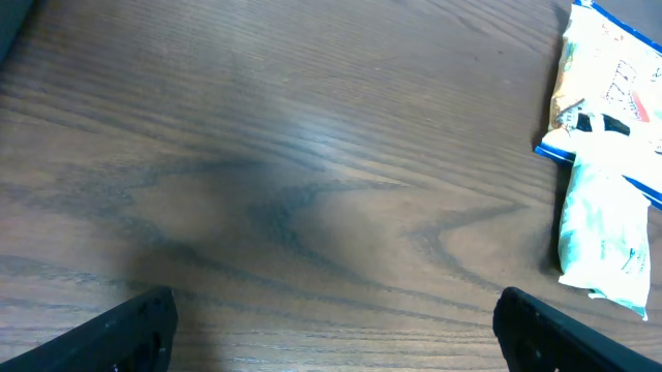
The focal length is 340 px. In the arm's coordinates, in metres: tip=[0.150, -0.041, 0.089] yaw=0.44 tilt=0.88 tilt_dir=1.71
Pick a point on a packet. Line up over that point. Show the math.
Packet: at (607, 89)
Going straight down, the gripper lands at: (266, 310)
Gap right in the picture ≈ 0.310 m
Gap up in the picture ≈ 0.209 m
Picture right, in the arm's axes = (cos(yaw), sin(yaw)) = (cos(0.44), sin(0.44)) = (0.905, 0.426)
Picture up, in the arm's axes = (-sin(yaw), cos(yaw)) = (-0.426, 0.905)
Move = gap right × picture right + gap up × picture up = 0.310 × (0.905, 0.426) + 0.209 × (-0.426, 0.905) = (0.192, 0.321) m
New position = tip + move = (0.150, -0.041) + (0.192, 0.321) = (0.342, 0.280) m
Distance to move = √(0.192² + 0.321²) = 0.374 m
Lined up already (within 0.02 m)? 0.374 ≥ 0.02, so no
